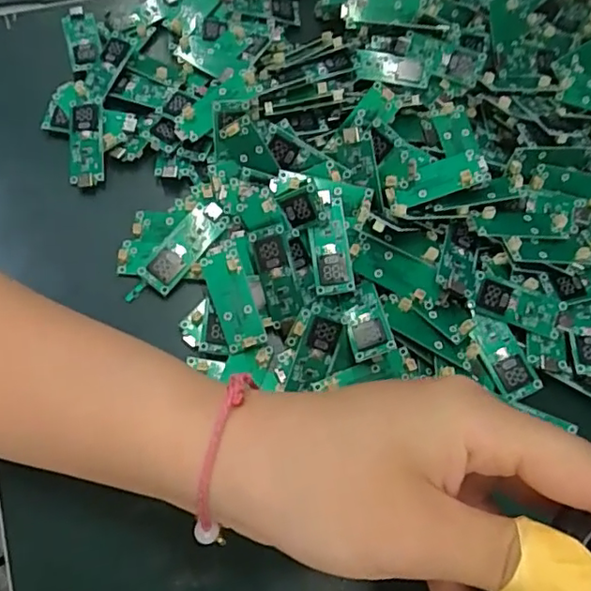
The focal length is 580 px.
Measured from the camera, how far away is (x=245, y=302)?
0.898 feet

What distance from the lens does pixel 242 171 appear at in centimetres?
29.4

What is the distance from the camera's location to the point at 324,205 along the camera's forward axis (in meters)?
0.279

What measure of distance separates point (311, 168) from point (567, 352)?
0.151 m

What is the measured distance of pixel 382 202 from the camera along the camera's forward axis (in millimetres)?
291

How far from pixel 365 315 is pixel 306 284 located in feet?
0.104

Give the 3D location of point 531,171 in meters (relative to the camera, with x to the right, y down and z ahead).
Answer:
(0.123, -0.065, 0.301)

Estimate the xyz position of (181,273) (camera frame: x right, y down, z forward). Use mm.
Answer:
(-56, -11, 285)

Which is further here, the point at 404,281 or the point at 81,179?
the point at 81,179

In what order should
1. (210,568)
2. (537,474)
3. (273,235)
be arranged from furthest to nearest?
(273,235)
(210,568)
(537,474)

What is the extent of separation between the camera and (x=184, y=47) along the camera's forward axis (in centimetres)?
33.6

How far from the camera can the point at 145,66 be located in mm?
334

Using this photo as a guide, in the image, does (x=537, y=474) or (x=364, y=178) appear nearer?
(x=537, y=474)

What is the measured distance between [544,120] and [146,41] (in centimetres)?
23.3

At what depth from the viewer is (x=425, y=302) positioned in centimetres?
27.1

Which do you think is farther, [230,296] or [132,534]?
[230,296]

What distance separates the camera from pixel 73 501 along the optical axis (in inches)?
9.07

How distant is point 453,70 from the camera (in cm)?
32.9

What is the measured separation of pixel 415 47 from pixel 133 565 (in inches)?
11.75

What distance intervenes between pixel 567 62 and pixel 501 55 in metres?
0.044

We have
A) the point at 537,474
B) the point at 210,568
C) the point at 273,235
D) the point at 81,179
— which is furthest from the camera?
the point at 81,179

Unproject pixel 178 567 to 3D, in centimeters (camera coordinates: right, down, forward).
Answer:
(-4.7, 11.0, 23.3)
